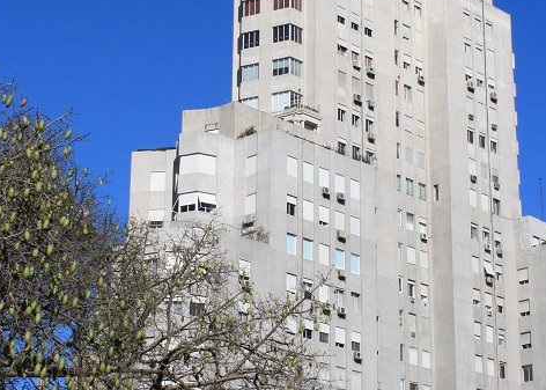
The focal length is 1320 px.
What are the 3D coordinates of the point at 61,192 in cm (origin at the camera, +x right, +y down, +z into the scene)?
(-469, -5, 2950)

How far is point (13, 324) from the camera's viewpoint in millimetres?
26123

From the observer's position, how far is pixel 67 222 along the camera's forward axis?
26422mm

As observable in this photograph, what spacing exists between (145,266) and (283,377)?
10.5m

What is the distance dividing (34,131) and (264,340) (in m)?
6.86

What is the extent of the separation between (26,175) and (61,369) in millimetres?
4421

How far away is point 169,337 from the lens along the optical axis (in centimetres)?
3019

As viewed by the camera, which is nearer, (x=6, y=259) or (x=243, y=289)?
(x=6, y=259)

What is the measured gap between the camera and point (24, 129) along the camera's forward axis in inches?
1202

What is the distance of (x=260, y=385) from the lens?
29.8 m

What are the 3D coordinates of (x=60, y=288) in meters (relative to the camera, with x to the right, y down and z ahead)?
(-4.46, 1.97, 27.94)

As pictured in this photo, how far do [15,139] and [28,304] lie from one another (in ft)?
14.3

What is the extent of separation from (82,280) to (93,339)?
2.72 m

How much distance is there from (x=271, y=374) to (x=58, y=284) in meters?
6.06

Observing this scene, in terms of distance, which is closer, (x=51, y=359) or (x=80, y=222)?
(x=51, y=359)

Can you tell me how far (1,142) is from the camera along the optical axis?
99.6 ft

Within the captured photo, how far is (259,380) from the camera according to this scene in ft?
99.4

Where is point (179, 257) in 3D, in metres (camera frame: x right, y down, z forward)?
(-2.49, 1.67, 35.45)

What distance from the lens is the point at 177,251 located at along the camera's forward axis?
35.4 meters

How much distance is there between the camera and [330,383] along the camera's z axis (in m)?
79.8
